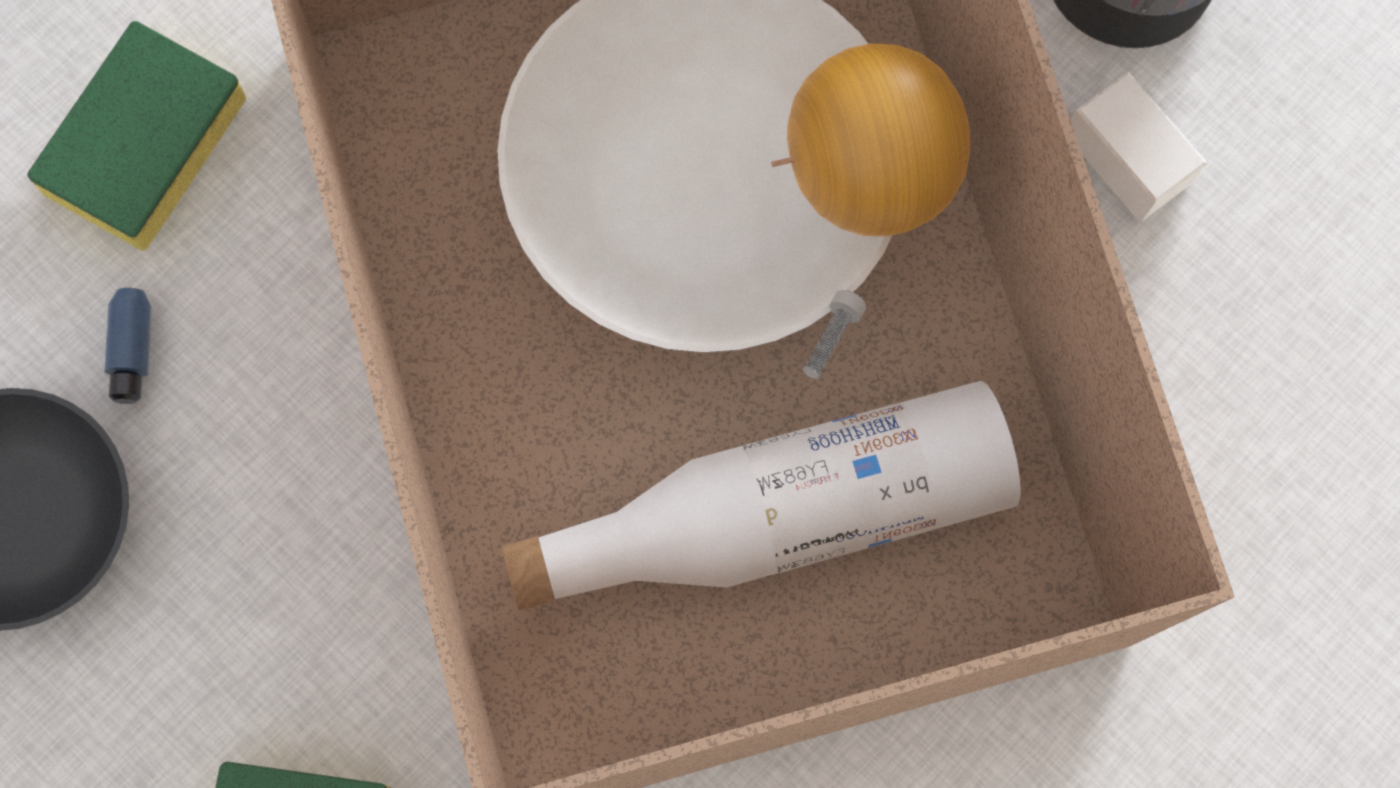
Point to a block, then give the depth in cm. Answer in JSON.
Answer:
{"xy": [1135, 147], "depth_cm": 97.1}

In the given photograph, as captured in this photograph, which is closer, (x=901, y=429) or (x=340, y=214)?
(x=340, y=214)

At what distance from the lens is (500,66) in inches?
39.46

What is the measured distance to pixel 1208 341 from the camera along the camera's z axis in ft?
3.229

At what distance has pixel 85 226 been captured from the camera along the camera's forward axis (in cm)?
97.9

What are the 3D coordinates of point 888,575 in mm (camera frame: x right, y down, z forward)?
(88, 85, 949)

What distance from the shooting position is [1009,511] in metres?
0.958

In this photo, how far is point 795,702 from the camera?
36.78 inches

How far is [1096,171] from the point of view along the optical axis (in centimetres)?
100.1

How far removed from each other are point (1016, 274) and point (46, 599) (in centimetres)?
47.1

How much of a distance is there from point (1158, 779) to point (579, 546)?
288 mm

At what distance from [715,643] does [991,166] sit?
0.841ft

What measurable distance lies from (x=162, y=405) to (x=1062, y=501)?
0.428 metres

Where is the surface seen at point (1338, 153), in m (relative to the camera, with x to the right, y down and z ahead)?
(0.317, -0.119, 1.009)

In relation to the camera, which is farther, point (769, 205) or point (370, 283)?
point (769, 205)

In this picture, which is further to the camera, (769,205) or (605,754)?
(769,205)

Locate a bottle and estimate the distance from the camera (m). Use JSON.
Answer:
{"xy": [789, 501], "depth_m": 0.895}

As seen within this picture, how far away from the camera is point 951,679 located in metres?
0.778

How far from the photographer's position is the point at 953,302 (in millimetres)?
982
